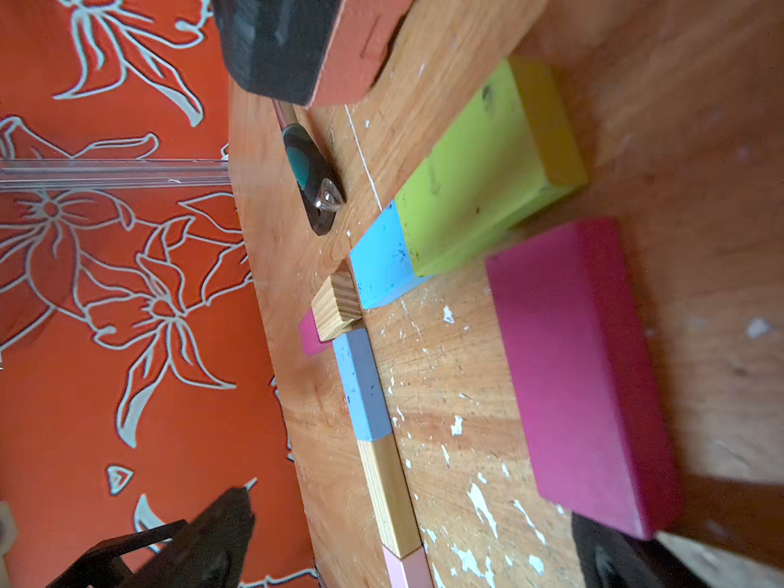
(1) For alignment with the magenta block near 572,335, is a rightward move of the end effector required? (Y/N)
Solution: Y
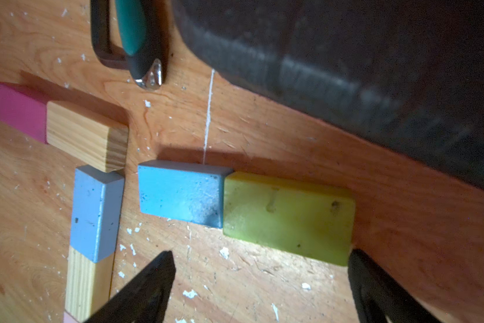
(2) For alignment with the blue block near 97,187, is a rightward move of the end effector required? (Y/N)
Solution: N
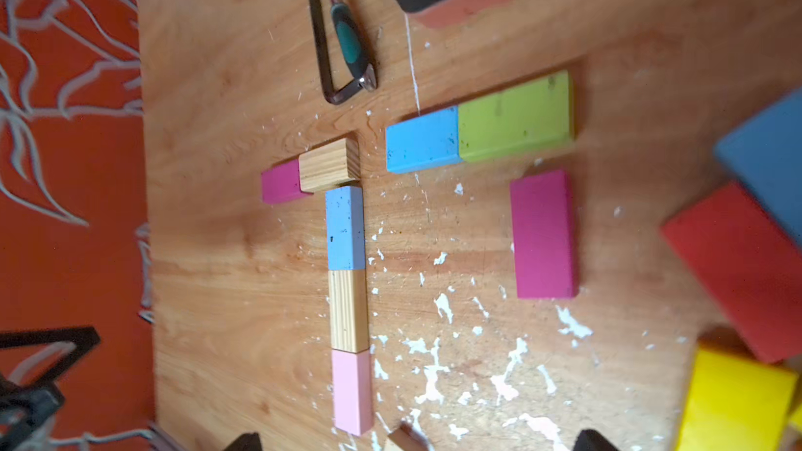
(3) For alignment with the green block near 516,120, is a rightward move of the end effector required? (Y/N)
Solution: Y
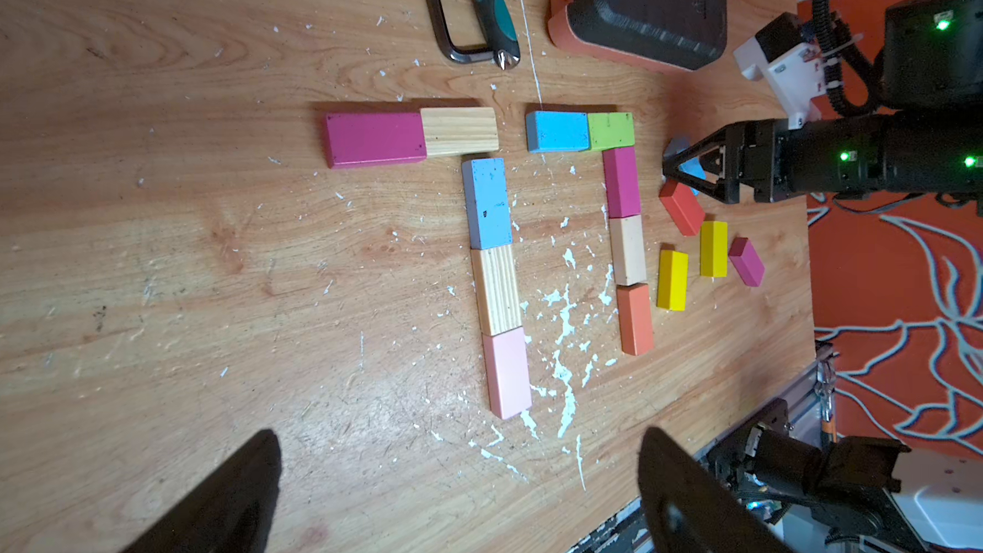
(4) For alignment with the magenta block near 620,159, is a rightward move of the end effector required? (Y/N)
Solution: Y
